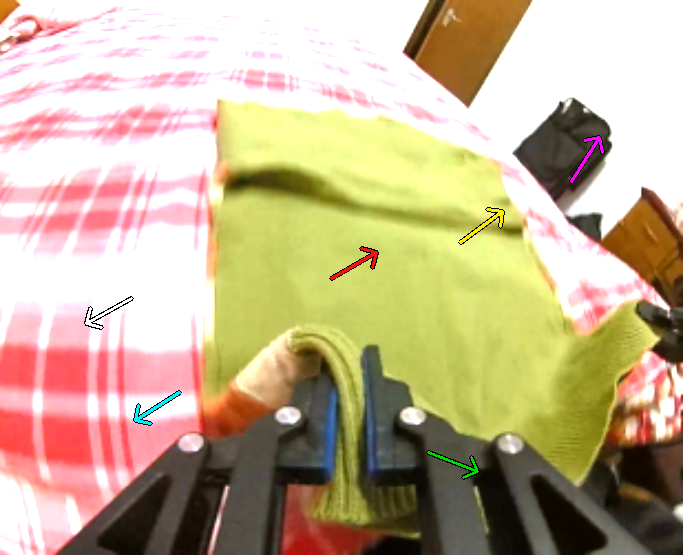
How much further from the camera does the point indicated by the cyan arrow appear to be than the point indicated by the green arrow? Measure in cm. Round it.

approximately 7 centimeters

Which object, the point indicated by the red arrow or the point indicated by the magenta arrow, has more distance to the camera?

the point indicated by the magenta arrow

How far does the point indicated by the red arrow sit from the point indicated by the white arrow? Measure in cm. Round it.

approximately 24 centimeters

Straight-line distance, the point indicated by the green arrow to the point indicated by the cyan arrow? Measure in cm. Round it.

approximately 17 centimeters

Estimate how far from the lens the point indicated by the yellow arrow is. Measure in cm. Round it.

approximately 40 centimeters

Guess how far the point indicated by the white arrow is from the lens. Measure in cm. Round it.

approximately 15 centimeters

